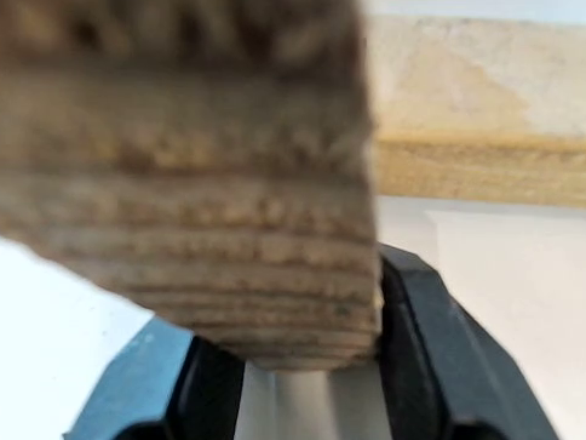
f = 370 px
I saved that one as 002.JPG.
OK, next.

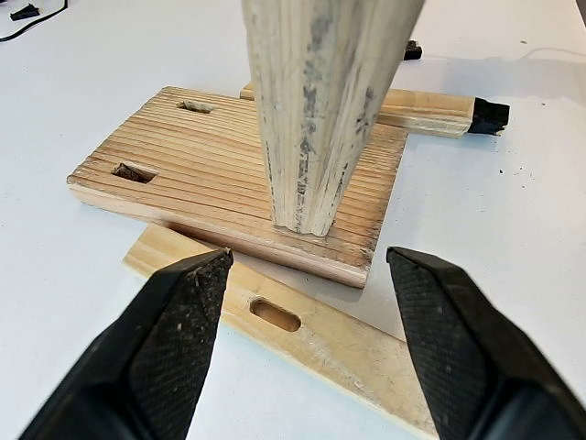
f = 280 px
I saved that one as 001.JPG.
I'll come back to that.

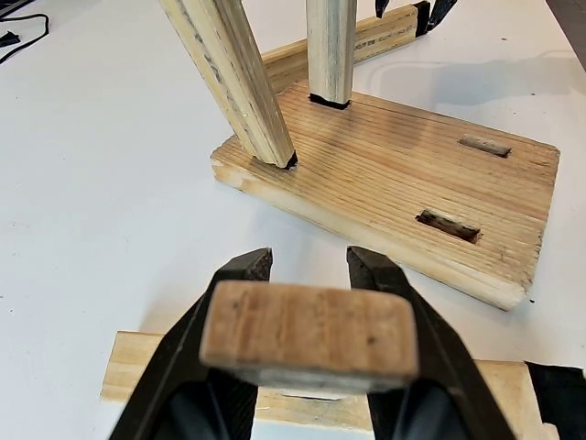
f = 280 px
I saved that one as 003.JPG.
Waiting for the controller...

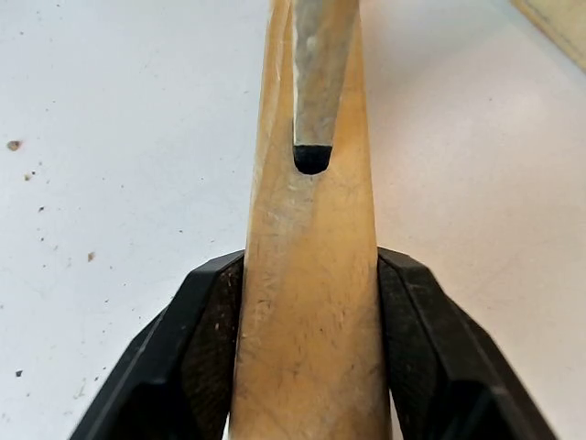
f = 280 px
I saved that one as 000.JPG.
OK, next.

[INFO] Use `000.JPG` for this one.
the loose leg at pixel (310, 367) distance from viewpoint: 7.1 centimetres
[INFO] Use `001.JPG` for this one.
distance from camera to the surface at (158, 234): 17.7 centimetres
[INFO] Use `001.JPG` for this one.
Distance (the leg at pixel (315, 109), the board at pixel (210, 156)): 13.9 centimetres
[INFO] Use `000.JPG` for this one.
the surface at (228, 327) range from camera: 7.2 centimetres
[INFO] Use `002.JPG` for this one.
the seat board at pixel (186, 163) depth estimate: 3.8 centimetres
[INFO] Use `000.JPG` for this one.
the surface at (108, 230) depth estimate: 11.6 centimetres
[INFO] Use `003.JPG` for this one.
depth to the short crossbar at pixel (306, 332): 5.4 centimetres
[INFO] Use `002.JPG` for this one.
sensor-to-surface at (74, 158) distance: 3.7 centimetres
